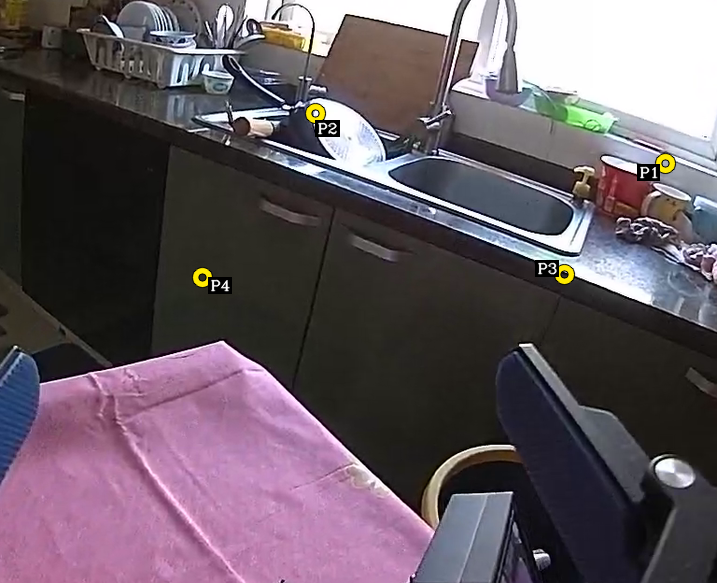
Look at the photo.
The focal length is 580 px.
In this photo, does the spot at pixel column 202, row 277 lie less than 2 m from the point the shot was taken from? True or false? true
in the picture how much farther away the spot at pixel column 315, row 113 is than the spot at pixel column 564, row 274 about 0.33 m
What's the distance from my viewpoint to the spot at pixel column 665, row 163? about 1.19 m
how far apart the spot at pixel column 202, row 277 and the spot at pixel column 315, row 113 about 0.42 m
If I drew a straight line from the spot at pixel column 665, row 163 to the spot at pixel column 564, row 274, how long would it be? about 0.62 m
